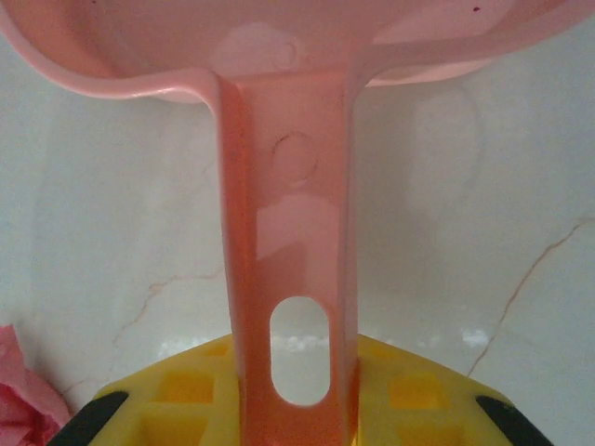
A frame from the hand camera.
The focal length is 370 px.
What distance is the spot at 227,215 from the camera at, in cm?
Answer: 7.1
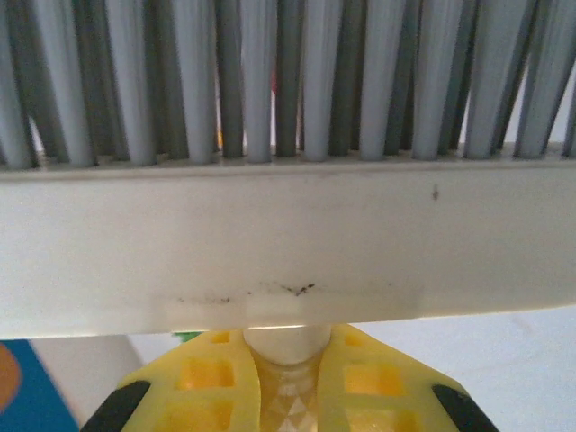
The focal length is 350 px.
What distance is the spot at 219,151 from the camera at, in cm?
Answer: 6.5
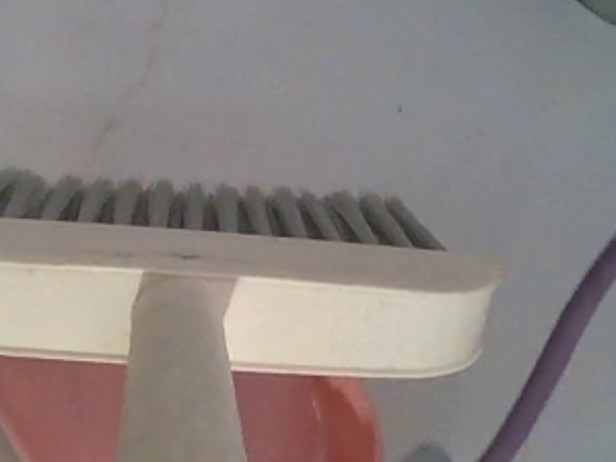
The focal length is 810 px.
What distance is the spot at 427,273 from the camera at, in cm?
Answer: 19.4
